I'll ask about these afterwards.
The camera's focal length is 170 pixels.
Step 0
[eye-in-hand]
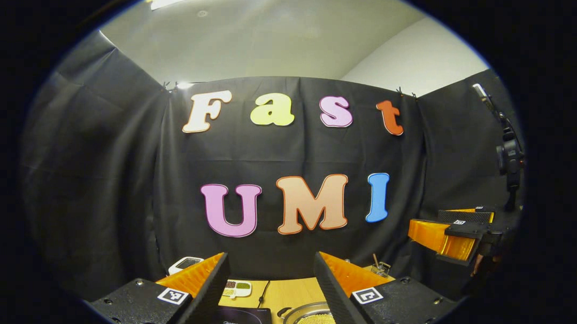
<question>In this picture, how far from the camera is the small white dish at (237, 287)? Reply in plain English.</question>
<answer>558 mm or so.</answer>
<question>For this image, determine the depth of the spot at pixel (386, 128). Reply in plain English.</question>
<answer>About 958 mm.</answer>
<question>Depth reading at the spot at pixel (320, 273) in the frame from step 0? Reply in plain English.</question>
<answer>Depth: 116 mm.</answer>
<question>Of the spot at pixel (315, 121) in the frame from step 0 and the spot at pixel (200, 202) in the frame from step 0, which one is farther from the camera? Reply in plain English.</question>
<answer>The spot at pixel (315, 121) in the frame from step 0 sits farther back.</answer>
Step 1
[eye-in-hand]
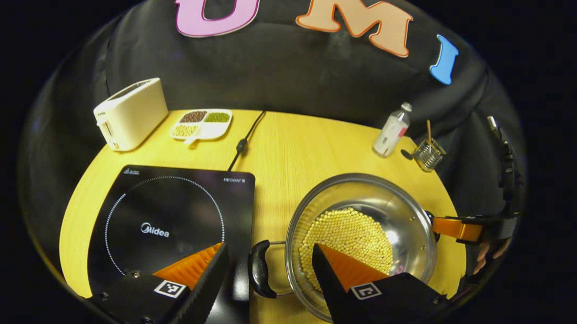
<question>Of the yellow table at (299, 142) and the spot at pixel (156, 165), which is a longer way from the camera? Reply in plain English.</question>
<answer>I'd go with the yellow table at (299, 142).</answer>
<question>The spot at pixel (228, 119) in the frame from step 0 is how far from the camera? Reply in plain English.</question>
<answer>Around 879 mm.</answer>
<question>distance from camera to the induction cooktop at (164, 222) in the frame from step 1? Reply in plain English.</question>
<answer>Depth: 164 mm.</answer>
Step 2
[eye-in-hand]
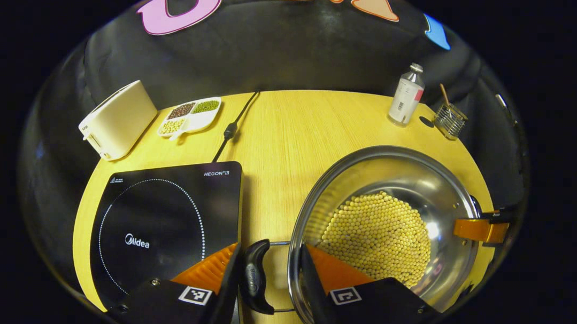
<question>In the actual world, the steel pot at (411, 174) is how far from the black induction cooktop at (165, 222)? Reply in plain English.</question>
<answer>Best guess: 313 mm.</answer>
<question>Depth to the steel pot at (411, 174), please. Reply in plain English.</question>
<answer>188 mm or so.</answer>
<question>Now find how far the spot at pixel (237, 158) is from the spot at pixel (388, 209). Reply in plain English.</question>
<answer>My estimate is 245 mm.</answer>
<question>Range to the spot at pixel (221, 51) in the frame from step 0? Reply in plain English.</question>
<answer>Somewhere near 2091 mm.</answer>
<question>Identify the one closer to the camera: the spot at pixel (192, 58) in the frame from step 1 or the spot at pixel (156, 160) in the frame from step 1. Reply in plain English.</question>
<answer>The spot at pixel (156, 160) in the frame from step 1 is closer to the camera.</answer>
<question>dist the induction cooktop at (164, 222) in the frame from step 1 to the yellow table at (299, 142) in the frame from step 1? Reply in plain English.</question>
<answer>Somewhere around 345 mm.</answer>
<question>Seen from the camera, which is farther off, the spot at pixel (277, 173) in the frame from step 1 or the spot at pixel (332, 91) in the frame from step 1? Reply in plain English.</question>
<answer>I think the spot at pixel (332, 91) in the frame from step 1.</answer>
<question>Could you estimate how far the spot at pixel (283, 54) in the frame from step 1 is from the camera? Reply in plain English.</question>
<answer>I'd estimate 365 mm.</answer>
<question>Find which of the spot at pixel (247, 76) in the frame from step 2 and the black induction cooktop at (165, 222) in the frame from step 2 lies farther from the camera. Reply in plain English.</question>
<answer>The farther one is the spot at pixel (247, 76) in the frame from step 2.</answer>
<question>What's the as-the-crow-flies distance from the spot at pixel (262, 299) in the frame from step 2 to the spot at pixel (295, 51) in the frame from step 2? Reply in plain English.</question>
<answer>Close to 499 mm.</answer>
